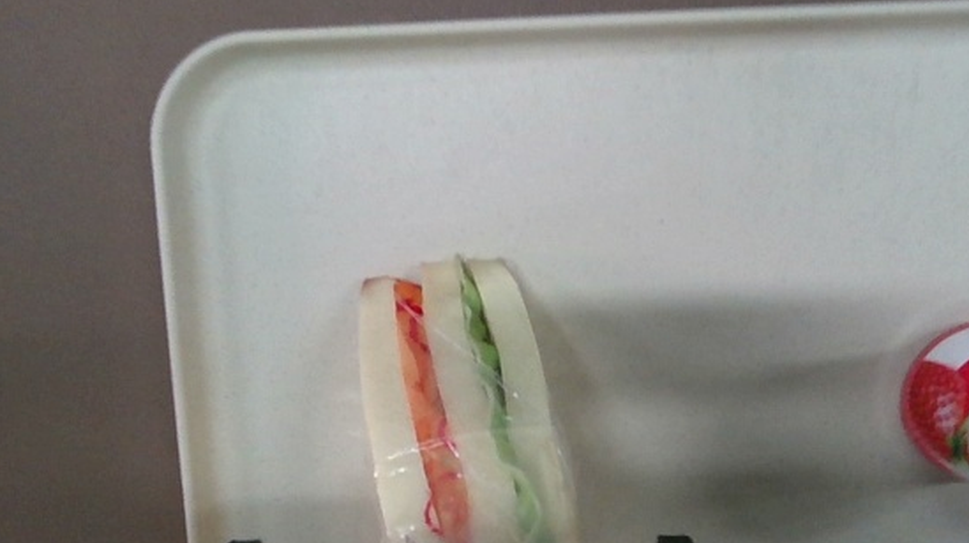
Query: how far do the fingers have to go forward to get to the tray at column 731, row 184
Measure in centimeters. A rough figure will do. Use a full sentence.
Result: For the fingertips to be even with the tray at column 731, row 184, the arm must advance 6 cm.
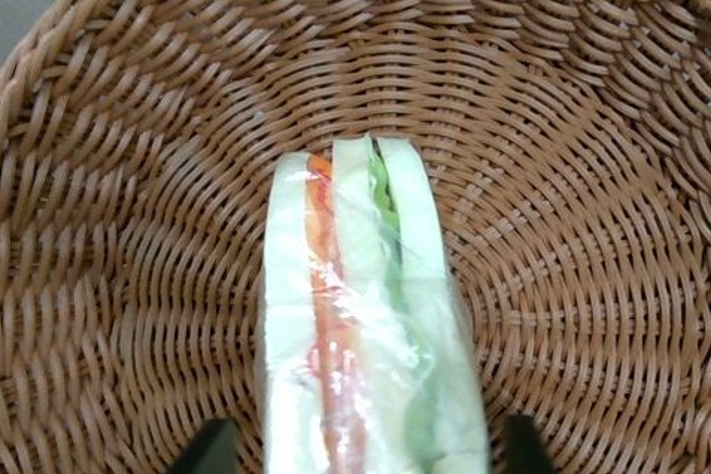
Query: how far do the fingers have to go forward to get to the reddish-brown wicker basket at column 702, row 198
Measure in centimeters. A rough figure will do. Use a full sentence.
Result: For the fingertips to be even with the reddish-brown wicker basket at column 702, row 198, the arm must advance 4 cm.
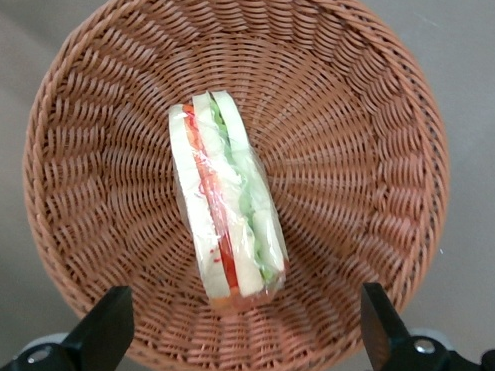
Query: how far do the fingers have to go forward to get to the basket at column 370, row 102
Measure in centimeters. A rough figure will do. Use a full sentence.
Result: For the fingertips to be even with the basket at column 370, row 102, the arm must advance 14 cm.
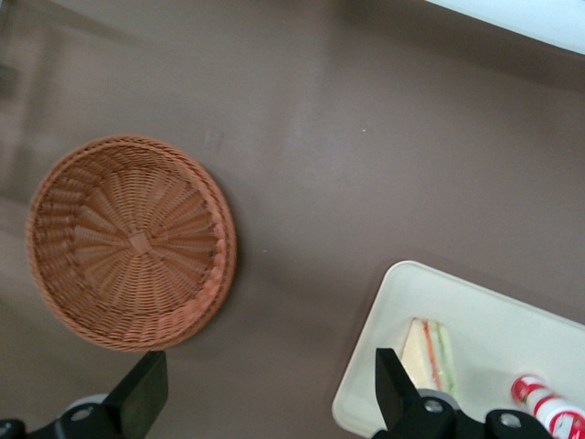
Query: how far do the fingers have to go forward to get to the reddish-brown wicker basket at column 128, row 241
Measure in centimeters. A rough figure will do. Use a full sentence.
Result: For the fingertips to be even with the reddish-brown wicker basket at column 128, row 241, the arm must advance 36 cm.
